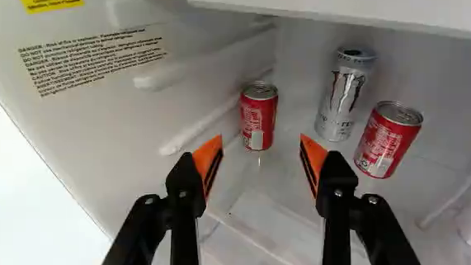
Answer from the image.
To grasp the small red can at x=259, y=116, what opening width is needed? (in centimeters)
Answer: 5.2 cm.
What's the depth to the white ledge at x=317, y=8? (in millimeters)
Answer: 92 mm.
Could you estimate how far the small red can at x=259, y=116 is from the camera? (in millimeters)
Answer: 285 mm.
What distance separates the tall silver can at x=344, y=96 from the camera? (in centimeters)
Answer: 29.5 cm.
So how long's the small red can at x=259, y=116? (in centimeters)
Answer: 11.1 cm.
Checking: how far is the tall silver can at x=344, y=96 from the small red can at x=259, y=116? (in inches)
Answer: 5.1 in.
